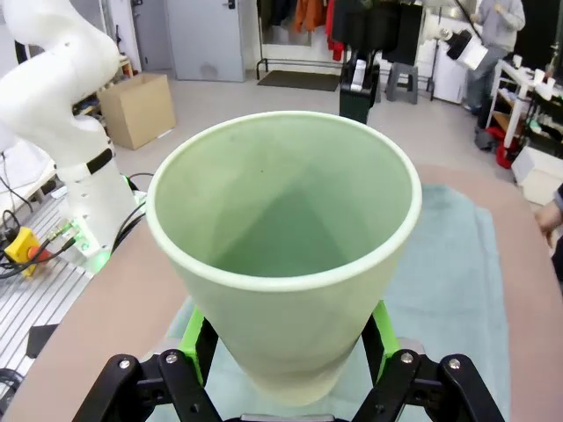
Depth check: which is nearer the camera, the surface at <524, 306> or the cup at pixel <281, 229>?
The cup at pixel <281, 229>
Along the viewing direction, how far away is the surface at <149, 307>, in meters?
0.318 meters
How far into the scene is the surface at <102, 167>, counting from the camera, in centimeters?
48.5 centimeters
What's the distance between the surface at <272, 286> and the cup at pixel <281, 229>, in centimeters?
7.9 centimeters
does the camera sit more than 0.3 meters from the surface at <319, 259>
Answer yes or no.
No
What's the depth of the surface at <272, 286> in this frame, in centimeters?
6.2 centimeters
